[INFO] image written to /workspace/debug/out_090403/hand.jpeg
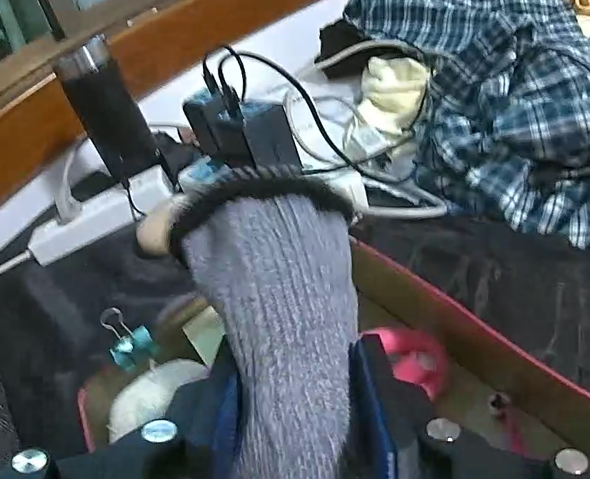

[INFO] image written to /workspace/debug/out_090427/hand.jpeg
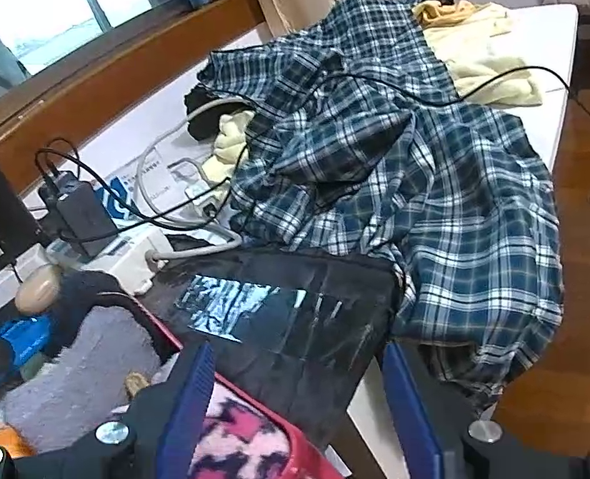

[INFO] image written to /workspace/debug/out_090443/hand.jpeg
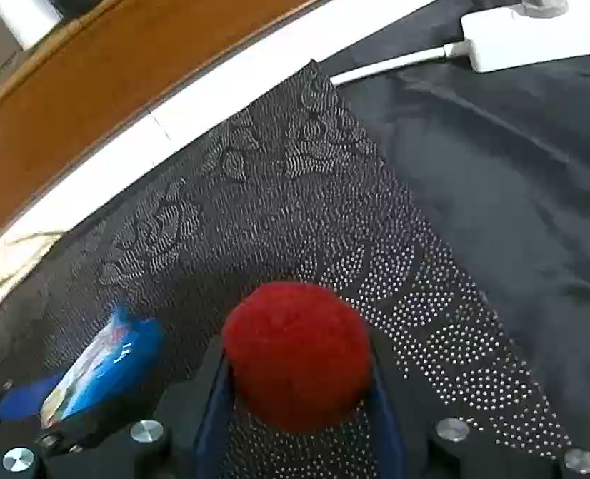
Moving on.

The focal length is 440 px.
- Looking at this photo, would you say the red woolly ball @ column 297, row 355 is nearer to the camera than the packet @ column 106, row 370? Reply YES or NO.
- YES.
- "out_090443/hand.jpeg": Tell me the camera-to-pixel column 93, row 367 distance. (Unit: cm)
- 18.8 cm.
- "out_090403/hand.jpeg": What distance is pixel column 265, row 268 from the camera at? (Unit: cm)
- 10.4 cm.
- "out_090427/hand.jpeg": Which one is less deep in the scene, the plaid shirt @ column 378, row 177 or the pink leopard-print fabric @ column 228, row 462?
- The pink leopard-print fabric.
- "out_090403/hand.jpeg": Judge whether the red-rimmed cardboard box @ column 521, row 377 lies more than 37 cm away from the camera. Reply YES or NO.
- NO.
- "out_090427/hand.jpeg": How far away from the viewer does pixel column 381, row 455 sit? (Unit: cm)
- 33.9 cm.
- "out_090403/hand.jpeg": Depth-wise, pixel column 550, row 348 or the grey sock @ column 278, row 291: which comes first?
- The grey sock @ column 278, row 291.
